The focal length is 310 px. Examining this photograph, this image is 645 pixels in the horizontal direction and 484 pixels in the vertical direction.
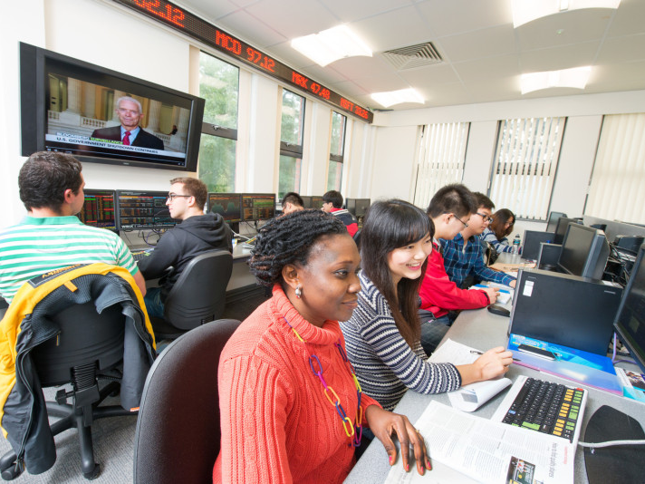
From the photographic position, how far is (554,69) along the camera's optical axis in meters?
3.96

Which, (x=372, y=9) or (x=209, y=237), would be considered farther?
(x=372, y=9)

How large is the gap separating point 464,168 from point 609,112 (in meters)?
2.01

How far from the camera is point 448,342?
128 cm

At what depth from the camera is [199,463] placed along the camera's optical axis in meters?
0.62

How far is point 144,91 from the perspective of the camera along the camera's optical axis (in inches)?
98.5

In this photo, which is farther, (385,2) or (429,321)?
(385,2)

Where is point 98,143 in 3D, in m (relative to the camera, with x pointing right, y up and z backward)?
(-1.73, 0.76, -2.30)

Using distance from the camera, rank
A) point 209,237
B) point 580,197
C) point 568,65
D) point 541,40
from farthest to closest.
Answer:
point 580,197, point 568,65, point 541,40, point 209,237

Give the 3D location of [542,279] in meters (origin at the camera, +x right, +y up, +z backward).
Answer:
(0.90, -0.15, -1.32)

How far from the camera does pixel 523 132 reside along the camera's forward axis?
5464mm

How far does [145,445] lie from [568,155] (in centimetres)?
651

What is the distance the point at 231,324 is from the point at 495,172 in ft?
20.0

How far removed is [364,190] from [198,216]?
16.3 ft

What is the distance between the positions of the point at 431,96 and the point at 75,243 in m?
5.43

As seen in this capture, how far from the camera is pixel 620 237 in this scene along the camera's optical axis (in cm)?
234

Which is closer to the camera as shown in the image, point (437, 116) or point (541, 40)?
point (541, 40)

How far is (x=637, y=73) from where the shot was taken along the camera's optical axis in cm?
403

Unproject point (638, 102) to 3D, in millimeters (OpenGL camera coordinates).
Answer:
(4462, 1972, -4627)

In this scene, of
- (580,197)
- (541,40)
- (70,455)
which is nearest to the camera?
(70,455)

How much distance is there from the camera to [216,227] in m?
2.01

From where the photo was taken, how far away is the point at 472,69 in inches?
159

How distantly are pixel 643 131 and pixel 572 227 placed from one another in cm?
437
